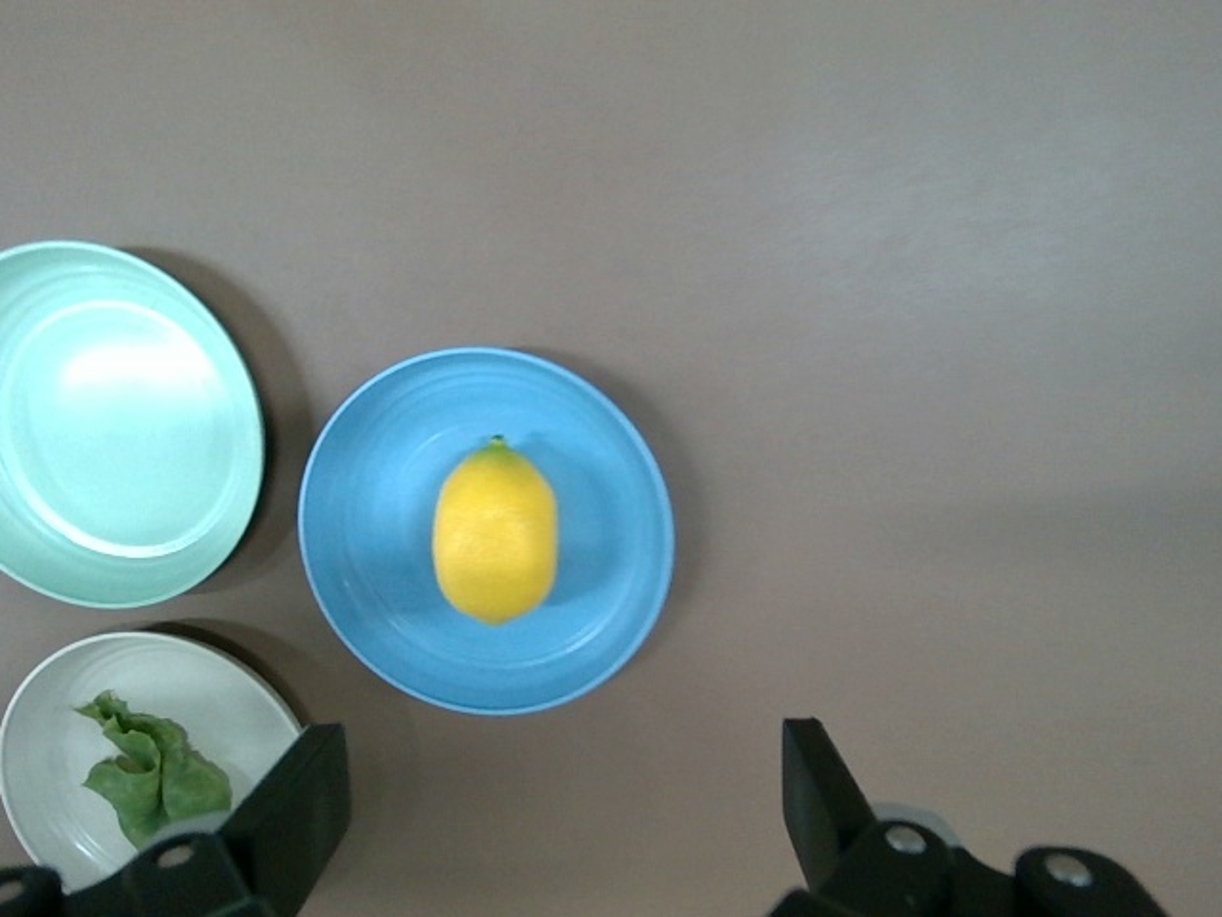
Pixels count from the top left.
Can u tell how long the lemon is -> 90 mm
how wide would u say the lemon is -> 57 mm
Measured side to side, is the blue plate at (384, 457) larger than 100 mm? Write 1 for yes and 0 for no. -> 1
